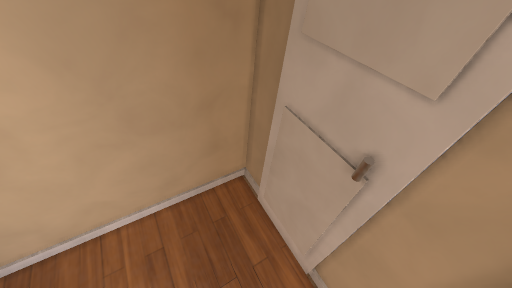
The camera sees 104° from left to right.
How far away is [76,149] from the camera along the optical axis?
1.048m

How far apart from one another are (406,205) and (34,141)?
5.189 ft

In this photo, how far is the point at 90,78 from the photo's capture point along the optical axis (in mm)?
881

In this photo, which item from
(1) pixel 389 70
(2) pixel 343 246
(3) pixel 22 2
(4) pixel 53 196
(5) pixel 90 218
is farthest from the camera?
(5) pixel 90 218

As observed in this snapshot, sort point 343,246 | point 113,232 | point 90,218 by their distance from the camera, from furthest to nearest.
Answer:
point 113,232
point 90,218
point 343,246

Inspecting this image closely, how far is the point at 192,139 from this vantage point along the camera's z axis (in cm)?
141.8

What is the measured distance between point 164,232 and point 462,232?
172.0 cm

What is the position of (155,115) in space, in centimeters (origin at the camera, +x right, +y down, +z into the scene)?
(-57.6, -16.3, 115.3)

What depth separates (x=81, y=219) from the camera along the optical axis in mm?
1370

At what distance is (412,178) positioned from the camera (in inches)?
24.36

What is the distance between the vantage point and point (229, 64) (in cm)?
118.6

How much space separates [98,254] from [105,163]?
765mm

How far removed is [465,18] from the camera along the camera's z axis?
0.414m

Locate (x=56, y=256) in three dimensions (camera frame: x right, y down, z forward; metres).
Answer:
(-1.401, 0.790, 1.414)

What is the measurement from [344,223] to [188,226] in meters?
1.225

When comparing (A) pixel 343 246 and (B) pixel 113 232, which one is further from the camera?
(B) pixel 113 232

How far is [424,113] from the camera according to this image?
1.769 feet

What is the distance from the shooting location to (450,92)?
48.1 centimetres

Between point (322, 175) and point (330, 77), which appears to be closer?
point (330, 77)

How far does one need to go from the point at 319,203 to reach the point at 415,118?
2.053 ft

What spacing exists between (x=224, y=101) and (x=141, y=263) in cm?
128.7

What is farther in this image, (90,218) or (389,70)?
(90,218)

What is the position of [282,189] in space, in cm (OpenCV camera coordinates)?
(17.8, 30.6, 135.4)
